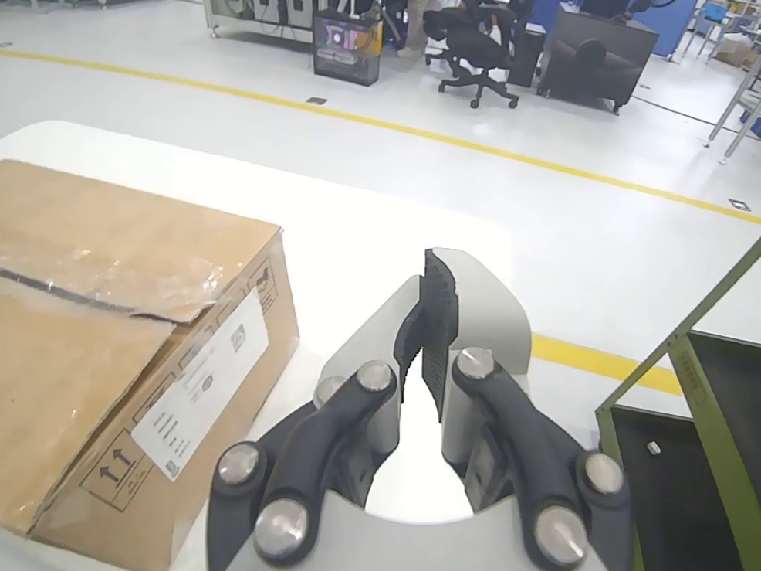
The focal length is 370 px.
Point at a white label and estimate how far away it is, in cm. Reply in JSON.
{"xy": [184, 415], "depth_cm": 25.3}
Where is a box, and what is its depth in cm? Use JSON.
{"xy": [125, 333], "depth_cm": 22.3}
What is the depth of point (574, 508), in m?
0.062
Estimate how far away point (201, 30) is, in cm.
328.6
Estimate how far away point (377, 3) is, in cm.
315.5
